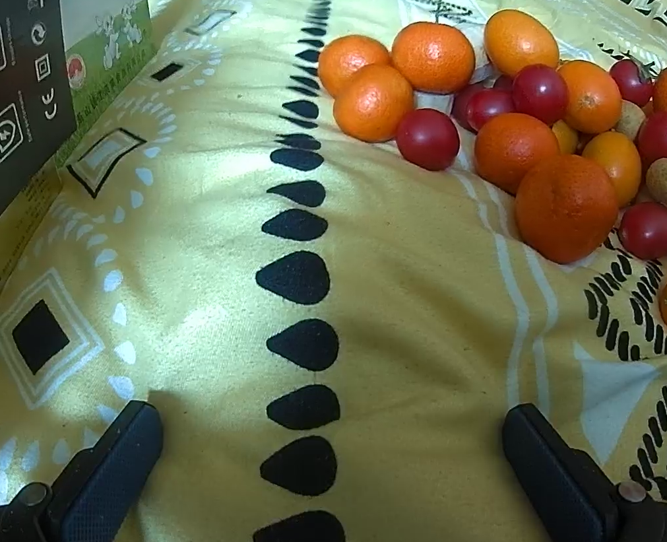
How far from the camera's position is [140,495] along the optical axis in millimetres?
73

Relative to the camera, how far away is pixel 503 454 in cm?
8.2

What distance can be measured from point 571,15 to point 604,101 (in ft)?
1.299

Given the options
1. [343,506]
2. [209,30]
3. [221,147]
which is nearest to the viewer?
[343,506]

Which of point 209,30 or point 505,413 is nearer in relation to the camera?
point 505,413

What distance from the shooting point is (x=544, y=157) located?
0.450ft

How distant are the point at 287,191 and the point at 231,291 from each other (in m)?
0.039

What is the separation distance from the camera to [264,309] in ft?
0.332

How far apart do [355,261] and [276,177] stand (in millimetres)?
41

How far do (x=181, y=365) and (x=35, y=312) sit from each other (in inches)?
2.24

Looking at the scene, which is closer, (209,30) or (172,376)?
(172,376)

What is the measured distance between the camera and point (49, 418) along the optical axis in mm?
82

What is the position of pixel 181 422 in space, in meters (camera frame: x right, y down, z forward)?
(-0.035, 0.035, 0.085)

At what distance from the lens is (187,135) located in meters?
0.154

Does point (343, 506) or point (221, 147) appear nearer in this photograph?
point (343, 506)

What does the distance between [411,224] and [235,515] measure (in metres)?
0.093

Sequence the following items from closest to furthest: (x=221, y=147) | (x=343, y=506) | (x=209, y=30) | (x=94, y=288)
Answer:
(x=343, y=506) < (x=94, y=288) < (x=221, y=147) < (x=209, y=30)

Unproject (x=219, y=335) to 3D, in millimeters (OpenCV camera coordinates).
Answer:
(-28, 16, 97)

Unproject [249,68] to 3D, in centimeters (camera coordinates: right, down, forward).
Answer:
(-4.8, -11.5, 20.6)

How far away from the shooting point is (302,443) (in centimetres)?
8.2

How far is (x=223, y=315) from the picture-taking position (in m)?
0.100

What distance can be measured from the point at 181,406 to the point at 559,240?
122 millimetres

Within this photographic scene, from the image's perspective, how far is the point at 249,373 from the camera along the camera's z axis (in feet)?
0.301
